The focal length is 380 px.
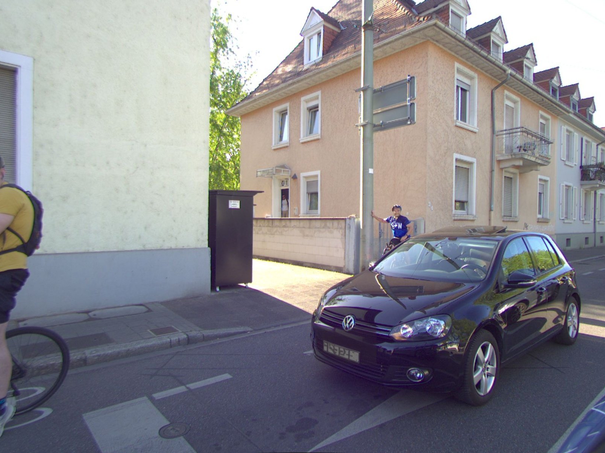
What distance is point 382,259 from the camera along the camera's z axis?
466cm

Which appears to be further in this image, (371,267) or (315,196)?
(315,196)

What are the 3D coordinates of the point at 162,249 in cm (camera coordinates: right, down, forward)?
(-246, 39, 661)

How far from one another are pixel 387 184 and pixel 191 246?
8330 millimetres

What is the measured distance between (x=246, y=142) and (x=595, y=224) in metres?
23.7

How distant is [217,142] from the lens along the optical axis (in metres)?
29.9

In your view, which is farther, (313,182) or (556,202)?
(556,202)

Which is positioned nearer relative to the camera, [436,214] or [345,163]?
[436,214]

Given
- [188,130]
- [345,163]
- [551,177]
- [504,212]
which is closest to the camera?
[188,130]

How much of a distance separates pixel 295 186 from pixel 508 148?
31.4ft

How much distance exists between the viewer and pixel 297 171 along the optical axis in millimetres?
17128

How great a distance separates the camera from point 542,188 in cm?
1881

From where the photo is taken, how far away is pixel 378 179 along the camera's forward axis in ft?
44.6

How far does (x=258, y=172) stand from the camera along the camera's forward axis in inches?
771

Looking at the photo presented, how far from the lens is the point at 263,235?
1322cm

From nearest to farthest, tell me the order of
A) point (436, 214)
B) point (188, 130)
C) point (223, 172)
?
point (188, 130)
point (436, 214)
point (223, 172)

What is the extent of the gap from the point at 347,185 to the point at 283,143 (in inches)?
181

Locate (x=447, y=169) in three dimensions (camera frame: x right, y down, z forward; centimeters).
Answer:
(500, -189, 1291)

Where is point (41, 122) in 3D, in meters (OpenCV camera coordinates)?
(-3.83, -1.47, 5.47)

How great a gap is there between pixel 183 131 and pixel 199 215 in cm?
151

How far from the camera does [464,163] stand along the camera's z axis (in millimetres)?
13976

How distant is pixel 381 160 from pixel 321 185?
10.6 ft

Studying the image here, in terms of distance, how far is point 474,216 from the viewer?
14.0m
